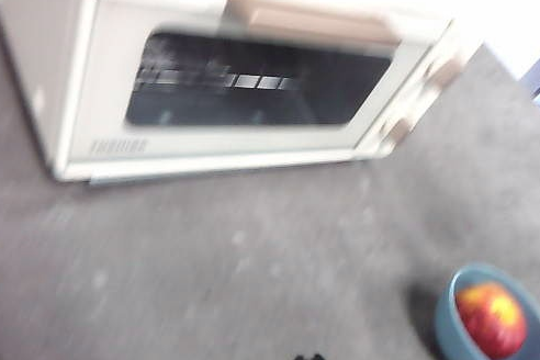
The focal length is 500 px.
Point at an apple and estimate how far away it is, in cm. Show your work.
Position in the image: (491, 313)
Endpoints: (476, 285), (511, 354)
Apparent span = √((511 − 476)² + (354 − 285)²) = 77 px
Real span ≈ 6.9 cm
Distance from the camera = focal length × real span ÷ apparent span = 500 × 6.9 ÷ 77 = 44.8 cm
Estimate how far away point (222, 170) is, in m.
0.487
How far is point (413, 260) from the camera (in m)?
0.548
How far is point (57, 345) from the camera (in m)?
0.327
